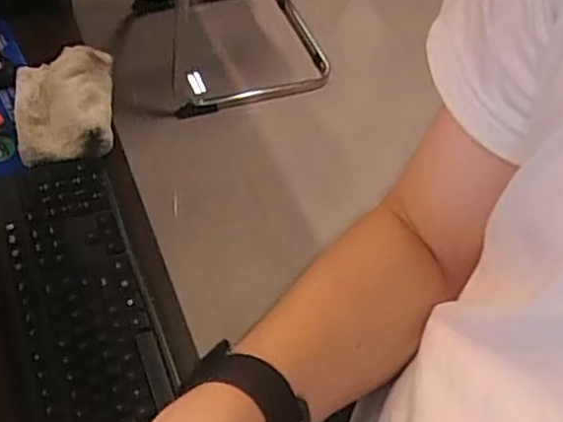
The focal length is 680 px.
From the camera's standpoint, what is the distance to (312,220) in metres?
1.870

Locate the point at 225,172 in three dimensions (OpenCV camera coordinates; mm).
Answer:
(-152, -101, 1796)

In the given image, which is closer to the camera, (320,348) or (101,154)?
(320,348)

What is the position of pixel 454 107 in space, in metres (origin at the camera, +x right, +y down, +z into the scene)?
(0.082, -0.049, 0.346)

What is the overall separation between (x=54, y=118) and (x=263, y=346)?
567 millimetres

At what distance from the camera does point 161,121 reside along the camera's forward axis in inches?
69.64

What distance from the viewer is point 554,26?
277mm

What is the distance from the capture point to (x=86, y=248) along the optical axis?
720 mm

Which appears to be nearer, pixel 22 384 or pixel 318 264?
pixel 318 264

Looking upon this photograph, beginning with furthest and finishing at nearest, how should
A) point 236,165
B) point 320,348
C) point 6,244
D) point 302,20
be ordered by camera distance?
point 302,20 > point 236,165 > point 6,244 > point 320,348

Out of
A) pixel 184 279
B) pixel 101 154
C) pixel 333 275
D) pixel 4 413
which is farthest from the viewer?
pixel 184 279

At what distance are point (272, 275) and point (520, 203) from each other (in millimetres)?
1507

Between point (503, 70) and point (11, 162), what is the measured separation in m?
0.637

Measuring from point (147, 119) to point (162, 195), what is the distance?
22.3 cm

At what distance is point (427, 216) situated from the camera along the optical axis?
1.296 ft

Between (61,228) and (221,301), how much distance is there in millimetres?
938

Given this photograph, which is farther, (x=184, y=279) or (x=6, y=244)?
(x=184, y=279)

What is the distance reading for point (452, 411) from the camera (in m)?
0.311

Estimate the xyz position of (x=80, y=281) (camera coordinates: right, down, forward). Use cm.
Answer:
(-21.2, 7.4, 69.2)

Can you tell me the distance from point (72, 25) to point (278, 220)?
2.570 ft

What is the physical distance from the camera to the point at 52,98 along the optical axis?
806 mm

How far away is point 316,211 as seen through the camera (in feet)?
6.191

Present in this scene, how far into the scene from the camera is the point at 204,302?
1635mm
